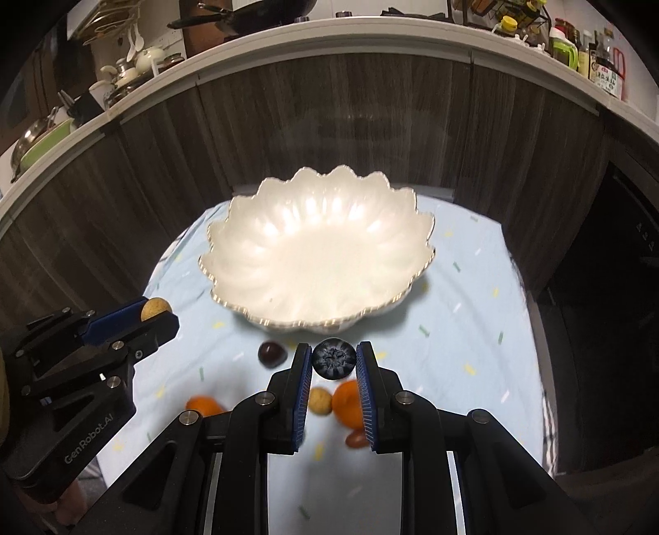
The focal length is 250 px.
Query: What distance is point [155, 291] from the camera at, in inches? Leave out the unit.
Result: 12.9
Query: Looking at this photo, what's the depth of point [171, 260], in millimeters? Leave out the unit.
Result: 369
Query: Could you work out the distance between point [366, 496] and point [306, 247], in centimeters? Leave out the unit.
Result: 31.6
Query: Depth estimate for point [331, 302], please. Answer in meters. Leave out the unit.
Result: 0.295
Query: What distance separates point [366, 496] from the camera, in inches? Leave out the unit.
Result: 6.4
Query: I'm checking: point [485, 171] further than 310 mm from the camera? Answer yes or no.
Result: Yes.
